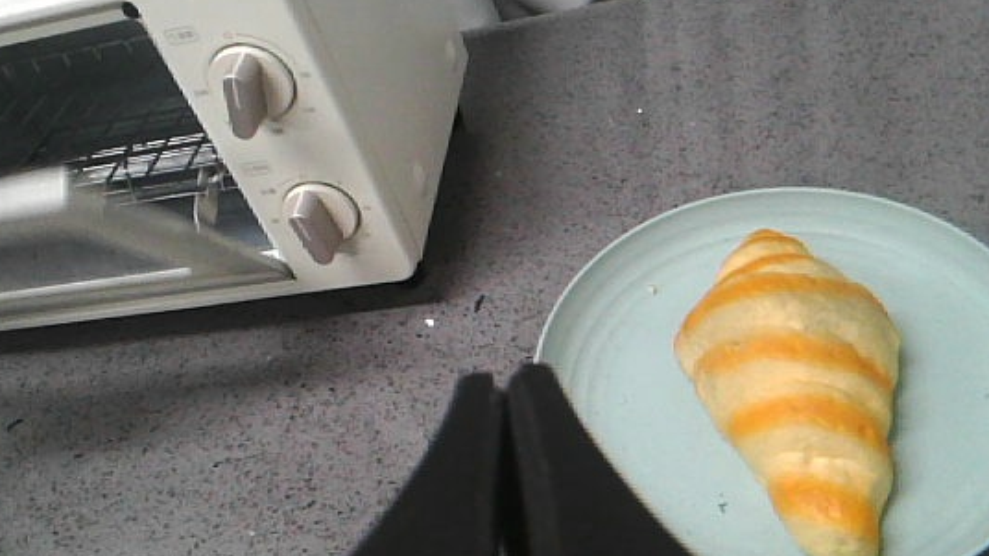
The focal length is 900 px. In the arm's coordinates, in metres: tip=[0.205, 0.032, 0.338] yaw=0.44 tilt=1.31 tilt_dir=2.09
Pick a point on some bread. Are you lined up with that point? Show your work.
Bread: pixel (799, 386)
Where the gripper would land if lowered straight down: below the picture
Gap right in the picture ≈ 0.054 m
Gap up in the picture ≈ 0.146 m
Picture right, in the arm's axes = (cos(yaw), sin(yaw)) = (cos(0.44), sin(0.44)) = (0.905, 0.426)
Picture up, in the arm's axes = (-sin(yaw), cos(yaw)) = (-0.426, 0.905)
Move = gap right × picture right + gap up × picture up = 0.054 × (0.905, 0.426) + 0.146 × (-0.426, 0.905) = (-0.013, 0.155) m
New position = tip + move = (0.205, 0.032) + (-0.013, 0.155) = (0.192, 0.187) m
Length of the move = √((-0.013)² + 0.155²) = 0.156 m
Lined up (within 0.02 m)? 0.156 ≥ 0.02, so no
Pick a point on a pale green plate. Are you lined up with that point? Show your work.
Pale green plate: pixel (984, 322)
Where the gripper would land if lowered straight down: below the picture
Gap right in the picture ≈ 0.135 m
Gap up in the picture ≈ 0.185 m
Picture right, in the arm's axes = (cos(yaw), sin(yaw)) = (cos(0.44), sin(0.44)) = (0.905, 0.426)
Picture up, in the arm's axes = (-sin(yaw), cos(yaw)) = (-0.426, 0.905)
Move = gap right × picture right + gap up × picture up = 0.135 × (0.905, 0.426) + 0.185 × (-0.426, 0.905) = (0.043, 0.225) m
New position = tip + move = (0.205, 0.032) + (0.043, 0.225) = (0.248, 0.257) m
Length of the move = √(0.043² + 0.225²) = 0.229 m
Lined up (within 0.02 m)? 0.229 ≥ 0.02, so no
